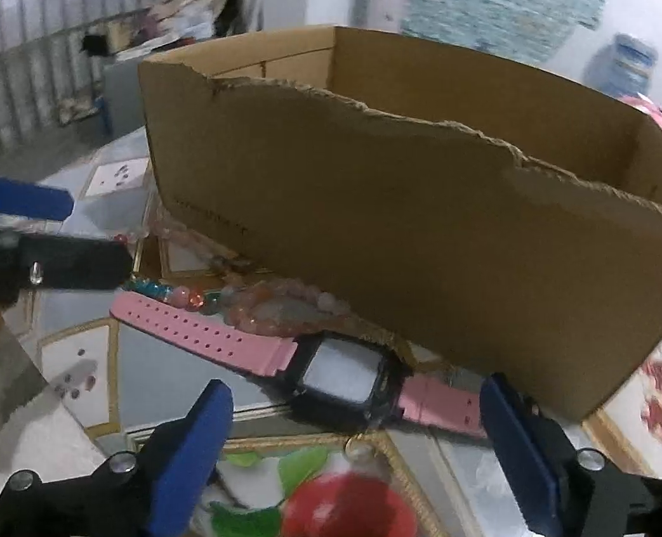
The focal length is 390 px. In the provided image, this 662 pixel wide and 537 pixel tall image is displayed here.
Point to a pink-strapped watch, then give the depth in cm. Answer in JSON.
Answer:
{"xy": [343, 376], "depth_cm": 15.3}

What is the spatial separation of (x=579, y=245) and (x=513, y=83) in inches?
9.38

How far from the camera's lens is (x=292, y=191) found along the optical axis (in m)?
0.176

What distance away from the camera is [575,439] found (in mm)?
141

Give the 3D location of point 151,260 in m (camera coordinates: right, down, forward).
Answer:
(-0.113, -0.006, 0.226)

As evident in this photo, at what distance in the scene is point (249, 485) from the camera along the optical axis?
13.1 cm

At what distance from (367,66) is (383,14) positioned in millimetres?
1892

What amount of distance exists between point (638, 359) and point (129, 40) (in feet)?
6.571

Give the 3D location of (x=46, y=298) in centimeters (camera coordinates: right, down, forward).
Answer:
(-18.3, 1.7, 20.0)

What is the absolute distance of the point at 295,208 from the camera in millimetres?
181

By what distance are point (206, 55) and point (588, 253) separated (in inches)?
9.88

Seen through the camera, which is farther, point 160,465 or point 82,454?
point 82,454

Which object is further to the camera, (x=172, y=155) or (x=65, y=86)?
(x=65, y=86)

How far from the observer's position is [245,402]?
15.8 cm

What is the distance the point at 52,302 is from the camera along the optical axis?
198 mm

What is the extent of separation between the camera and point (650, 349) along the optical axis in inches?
4.25

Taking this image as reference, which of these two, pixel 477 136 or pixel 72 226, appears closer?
pixel 477 136

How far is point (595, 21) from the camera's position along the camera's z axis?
4.510ft
